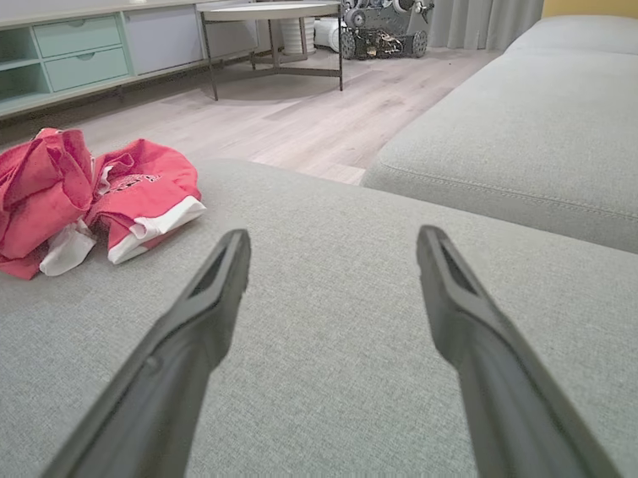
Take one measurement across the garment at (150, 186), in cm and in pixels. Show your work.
Physical size: about 13.4 cm
Edge pixels: (89, 225), (189, 163)
Size in the image = sqrt((189 - 89)^2 + (225 - 163)^2) = 118 px
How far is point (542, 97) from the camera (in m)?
0.826
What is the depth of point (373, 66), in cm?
303.0
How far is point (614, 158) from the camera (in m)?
0.575
